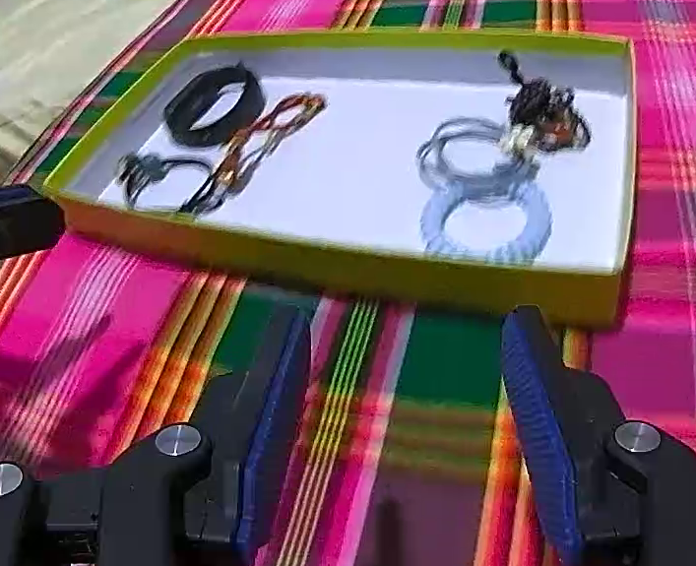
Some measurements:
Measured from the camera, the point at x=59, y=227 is 199 mm away.
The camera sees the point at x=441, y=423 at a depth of 203 mm.
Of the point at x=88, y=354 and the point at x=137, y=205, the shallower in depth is the point at x=88, y=354.
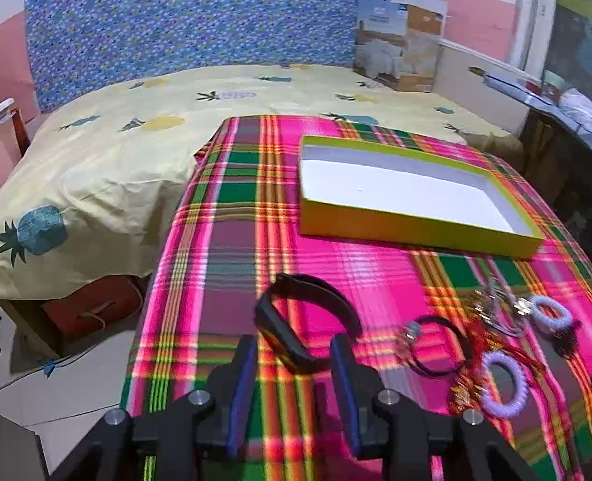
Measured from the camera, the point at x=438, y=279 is 216 mm away.
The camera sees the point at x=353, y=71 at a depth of 1499 mm.
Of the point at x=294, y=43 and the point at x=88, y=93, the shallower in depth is the point at x=88, y=93.
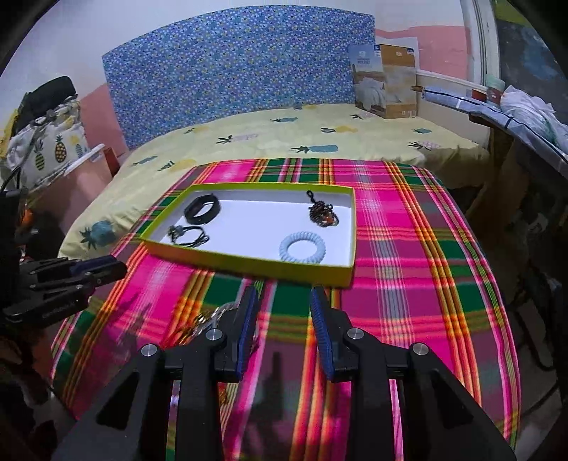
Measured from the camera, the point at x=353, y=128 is 920 mm away.
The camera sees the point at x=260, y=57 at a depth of 1058 mm.
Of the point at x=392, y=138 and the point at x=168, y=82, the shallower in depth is the point at x=392, y=138.
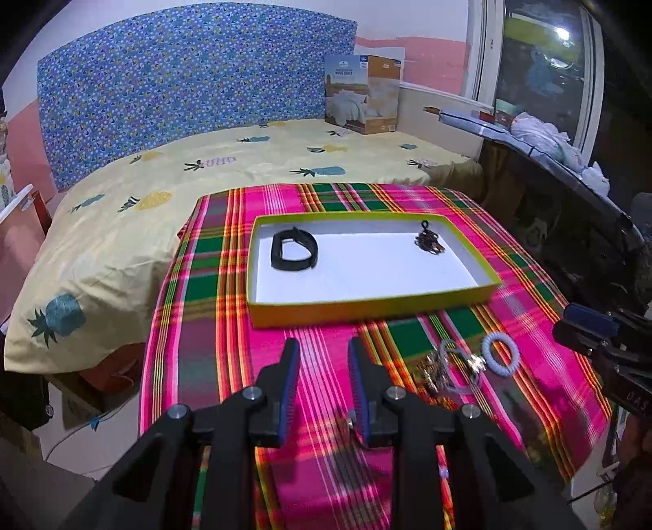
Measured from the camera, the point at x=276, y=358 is 201 mm away.
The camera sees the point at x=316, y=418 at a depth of 167 mm.
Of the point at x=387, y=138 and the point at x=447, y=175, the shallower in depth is the point at x=447, y=175.
